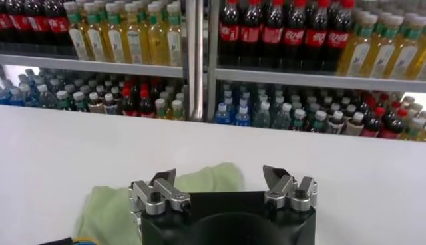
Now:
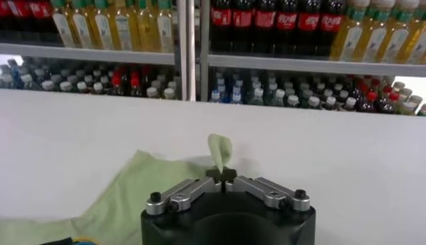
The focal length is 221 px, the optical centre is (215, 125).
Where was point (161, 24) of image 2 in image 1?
[171, 39]
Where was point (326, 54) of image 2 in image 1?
[333, 69]
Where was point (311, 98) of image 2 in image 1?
[317, 112]
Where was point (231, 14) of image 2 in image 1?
[239, 30]
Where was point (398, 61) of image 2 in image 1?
[407, 77]
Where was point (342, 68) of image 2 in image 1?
[350, 83]
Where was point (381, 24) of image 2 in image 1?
[389, 41]
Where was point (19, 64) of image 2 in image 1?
[36, 73]
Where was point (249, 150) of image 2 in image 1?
[251, 175]
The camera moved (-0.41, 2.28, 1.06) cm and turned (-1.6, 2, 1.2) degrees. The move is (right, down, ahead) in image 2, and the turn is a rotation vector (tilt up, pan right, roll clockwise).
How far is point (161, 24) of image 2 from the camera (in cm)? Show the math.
Match in image 1: (171, 39)
Lens distortion: small
Corrected for the turn = (171, 39) rotated by (1.6, -2, -1.2) degrees = (160, 32)
Disparity in y = 32 - 24 = 8 px, too small to triangulate
Depth by eye ≈ 73.0 cm
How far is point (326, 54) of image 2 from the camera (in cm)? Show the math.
Match in image 1: (333, 69)
Lens distortion: small
Corrected for the turn = (333, 69) rotated by (1.6, -2, -1.2) degrees = (323, 61)
Disparity in y = 61 - 54 = 7 px, too small to triangulate
Depth by eye ≈ 76.0 cm
